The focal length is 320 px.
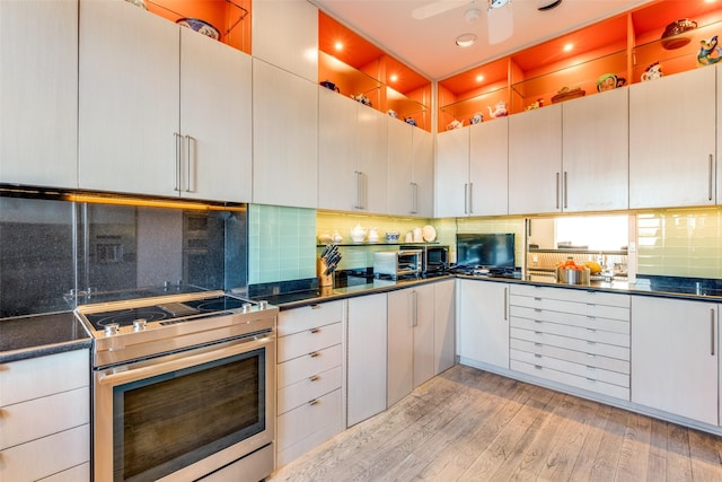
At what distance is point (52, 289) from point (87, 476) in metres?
0.89

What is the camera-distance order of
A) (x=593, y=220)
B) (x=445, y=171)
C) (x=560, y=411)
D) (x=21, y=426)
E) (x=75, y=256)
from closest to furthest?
(x=21, y=426) → (x=75, y=256) → (x=560, y=411) → (x=593, y=220) → (x=445, y=171)

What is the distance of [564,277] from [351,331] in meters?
1.97

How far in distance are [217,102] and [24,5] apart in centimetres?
78

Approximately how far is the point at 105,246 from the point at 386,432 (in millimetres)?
2030

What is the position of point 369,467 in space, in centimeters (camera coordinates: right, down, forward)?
(5, 129, 183)

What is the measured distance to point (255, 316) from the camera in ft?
5.38

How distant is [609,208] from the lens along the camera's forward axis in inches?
103

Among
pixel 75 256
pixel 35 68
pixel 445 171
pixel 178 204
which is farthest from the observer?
pixel 445 171

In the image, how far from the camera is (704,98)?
2238 millimetres

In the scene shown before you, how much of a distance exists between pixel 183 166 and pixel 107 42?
612 mm

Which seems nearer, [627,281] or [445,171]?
[627,281]

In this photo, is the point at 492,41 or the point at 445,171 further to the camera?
the point at 445,171

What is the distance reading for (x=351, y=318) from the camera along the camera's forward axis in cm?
219

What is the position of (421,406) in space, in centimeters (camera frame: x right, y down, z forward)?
(47, 128, 249)

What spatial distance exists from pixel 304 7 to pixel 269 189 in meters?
1.35

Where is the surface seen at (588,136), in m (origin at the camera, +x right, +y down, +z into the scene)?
(1.90, -0.88, 2.70)

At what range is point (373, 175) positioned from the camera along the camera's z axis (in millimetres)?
2889

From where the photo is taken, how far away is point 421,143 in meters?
3.47

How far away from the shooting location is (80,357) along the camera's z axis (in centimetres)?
119

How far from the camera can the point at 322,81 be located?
2715mm

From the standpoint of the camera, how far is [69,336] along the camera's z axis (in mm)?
1217
